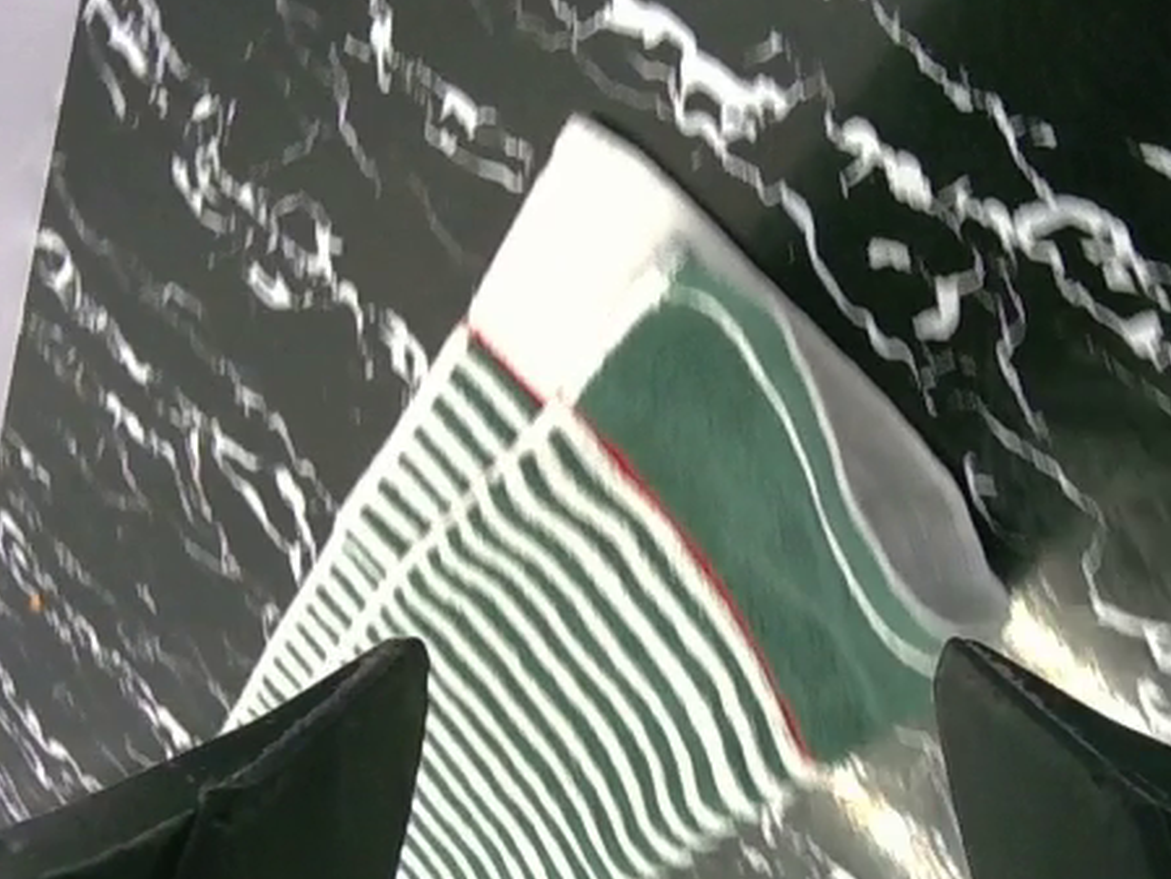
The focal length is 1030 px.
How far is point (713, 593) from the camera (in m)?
0.327
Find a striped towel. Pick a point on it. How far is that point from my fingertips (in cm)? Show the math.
Where the fingertips would meet: pixel (678, 666), depth ≈ 14.9 cm
Striped towel: pixel (614, 520), depth ≈ 34.0 cm
Ahead = object depth − fingertip depth = 34.0 − 14.9 = 19.1 cm
Right of the fingertips ≈ -2.4 cm
Down from the fingertips ≈ -2.4 cm
Straight-line distance = √(ahead² + right² + down²) = √(19.1² + (-2.4)² + (-2.4)²) = 19.4 cm
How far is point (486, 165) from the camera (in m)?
0.329
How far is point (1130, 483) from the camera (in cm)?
25.9
